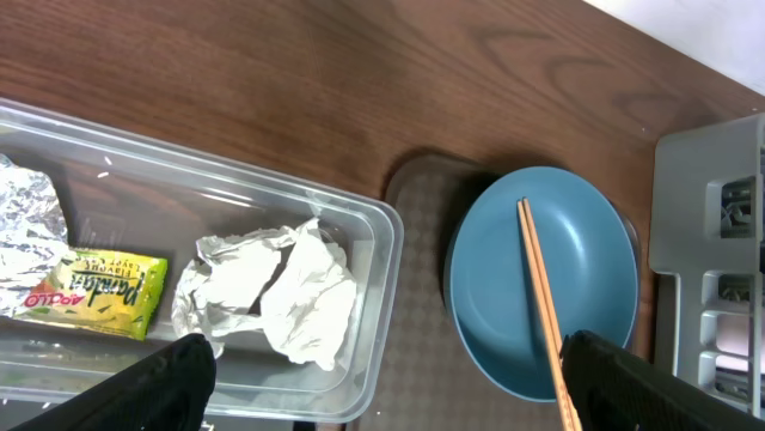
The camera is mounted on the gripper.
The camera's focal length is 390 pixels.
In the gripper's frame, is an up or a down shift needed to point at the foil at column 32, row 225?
Down.

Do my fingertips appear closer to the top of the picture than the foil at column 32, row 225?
No.

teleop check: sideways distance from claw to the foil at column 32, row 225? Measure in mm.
Left: 228 millimetres.

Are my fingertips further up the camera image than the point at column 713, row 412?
Yes.

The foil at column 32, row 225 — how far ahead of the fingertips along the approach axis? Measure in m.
0.15 metres.

